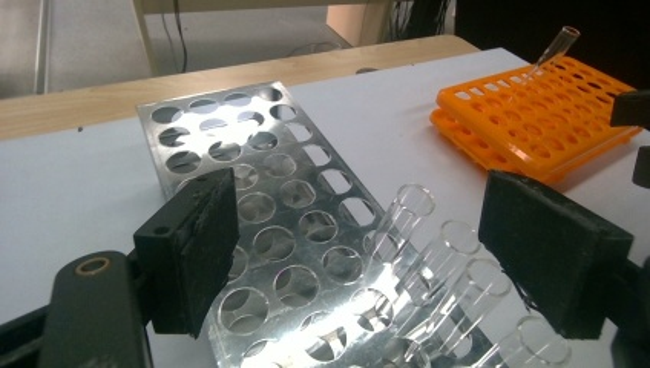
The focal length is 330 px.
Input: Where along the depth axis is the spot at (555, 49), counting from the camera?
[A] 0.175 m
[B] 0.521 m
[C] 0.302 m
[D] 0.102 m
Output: [C]
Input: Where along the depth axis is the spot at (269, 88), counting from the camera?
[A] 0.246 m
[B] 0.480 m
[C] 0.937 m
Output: [A]
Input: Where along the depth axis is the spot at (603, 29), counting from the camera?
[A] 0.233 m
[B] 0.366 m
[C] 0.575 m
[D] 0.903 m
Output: [D]
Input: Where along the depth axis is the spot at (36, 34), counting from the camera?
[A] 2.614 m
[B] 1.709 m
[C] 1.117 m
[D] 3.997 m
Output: [B]
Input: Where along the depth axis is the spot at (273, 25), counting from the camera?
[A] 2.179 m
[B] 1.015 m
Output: [A]
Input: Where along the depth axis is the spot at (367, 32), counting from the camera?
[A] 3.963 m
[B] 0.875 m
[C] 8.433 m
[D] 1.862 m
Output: [D]
